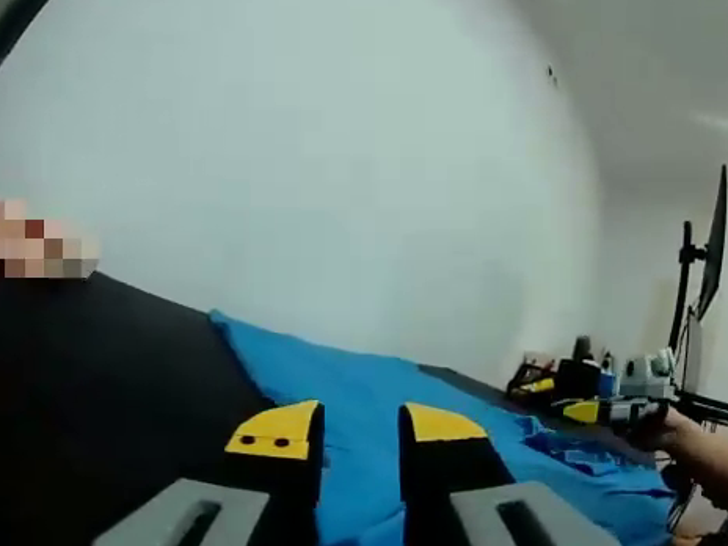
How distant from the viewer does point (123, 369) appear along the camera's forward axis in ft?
0.652

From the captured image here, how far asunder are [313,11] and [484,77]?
1.982ft

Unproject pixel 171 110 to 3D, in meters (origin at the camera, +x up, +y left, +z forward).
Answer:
(0.279, 0.333, 0.454)

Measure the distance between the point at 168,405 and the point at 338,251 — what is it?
514 mm

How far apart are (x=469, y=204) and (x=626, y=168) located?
2.104m

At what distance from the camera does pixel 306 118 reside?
23.58 inches

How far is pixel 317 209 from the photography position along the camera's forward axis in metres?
0.641

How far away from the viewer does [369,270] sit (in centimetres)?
72.6

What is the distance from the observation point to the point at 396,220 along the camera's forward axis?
750 mm

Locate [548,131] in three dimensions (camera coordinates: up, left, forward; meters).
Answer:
(0.592, -0.788, 1.158)

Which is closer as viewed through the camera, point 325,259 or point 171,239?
point 171,239

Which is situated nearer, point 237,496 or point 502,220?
point 237,496

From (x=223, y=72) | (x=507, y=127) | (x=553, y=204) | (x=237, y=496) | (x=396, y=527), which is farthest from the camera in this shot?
(x=553, y=204)

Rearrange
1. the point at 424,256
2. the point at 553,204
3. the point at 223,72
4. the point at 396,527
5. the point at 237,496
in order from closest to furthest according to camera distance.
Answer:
the point at 237,496, the point at 396,527, the point at 223,72, the point at 424,256, the point at 553,204

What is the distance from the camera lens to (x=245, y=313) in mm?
587

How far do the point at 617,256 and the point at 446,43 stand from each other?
6.871 ft

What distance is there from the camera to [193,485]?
0.055 m

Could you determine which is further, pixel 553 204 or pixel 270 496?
pixel 553 204

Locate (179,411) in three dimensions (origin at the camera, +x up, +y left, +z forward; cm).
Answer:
(-9.7, 12.6, 18.9)

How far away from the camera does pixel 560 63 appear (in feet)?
4.140

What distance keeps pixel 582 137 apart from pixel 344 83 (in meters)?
1.514

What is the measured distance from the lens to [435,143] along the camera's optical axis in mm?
795

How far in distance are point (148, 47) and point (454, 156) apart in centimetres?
77.6
